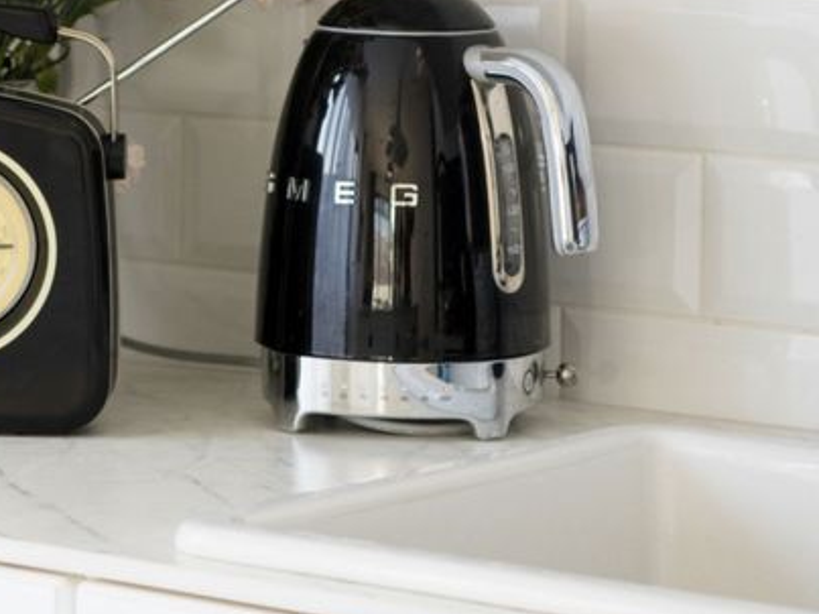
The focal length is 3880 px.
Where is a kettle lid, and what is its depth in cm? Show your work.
Location: (409, 11)
Opposite edges: (328, 11), (490, 19)
Size in the image = sqrt((490 - 328)^2 + (19 - 11)^2) = 162 px
Actual size ≈ 9.0 cm
Distance = focal length * actual size / size in the image = 3880 * 9.0 / 162 = 215.6 cm
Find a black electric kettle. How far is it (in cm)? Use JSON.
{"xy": [419, 214], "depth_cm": 211.1}
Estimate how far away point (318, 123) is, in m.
2.142
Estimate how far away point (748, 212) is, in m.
2.200
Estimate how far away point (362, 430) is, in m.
2.165
